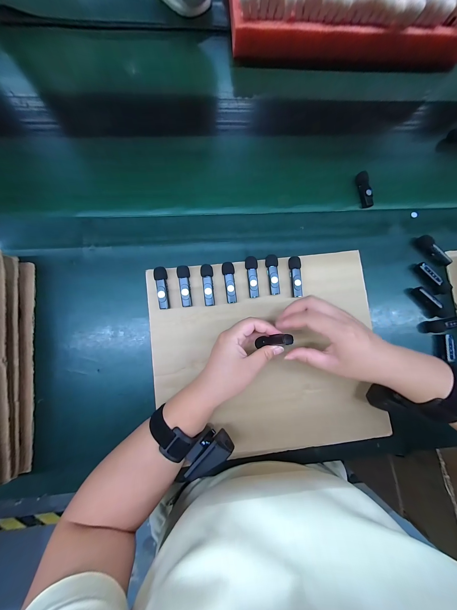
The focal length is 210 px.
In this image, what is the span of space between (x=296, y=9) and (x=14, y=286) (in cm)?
64.5

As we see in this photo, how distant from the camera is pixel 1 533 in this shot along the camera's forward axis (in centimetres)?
84.0

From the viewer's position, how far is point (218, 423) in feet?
1.039

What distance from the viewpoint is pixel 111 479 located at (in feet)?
0.810

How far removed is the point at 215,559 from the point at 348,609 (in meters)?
0.101

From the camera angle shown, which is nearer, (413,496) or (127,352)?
(127,352)

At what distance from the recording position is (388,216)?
0.371 meters

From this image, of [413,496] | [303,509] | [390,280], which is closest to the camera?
[303,509]

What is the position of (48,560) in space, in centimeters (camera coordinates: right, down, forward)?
(-17.9, 25.4, 20.8)

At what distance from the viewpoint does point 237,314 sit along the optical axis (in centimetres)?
32.9

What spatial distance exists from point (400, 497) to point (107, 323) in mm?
799

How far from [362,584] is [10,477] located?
0.394 meters

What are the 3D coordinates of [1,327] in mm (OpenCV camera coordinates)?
(-293, 29, 270)

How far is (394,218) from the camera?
36.9 cm

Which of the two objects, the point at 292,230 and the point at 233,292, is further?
the point at 292,230

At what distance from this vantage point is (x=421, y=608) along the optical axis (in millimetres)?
143

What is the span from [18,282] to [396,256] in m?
0.605

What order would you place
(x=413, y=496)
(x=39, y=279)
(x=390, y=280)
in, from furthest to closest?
(x=413, y=496), (x=390, y=280), (x=39, y=279)

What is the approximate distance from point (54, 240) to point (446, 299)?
657 mm

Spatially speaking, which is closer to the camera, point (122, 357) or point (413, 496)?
point (122, 357)

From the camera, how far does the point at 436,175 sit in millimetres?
449

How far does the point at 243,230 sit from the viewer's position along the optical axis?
1.159ft

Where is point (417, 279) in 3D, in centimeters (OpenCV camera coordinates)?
(32.9, -4.5, 36.3)
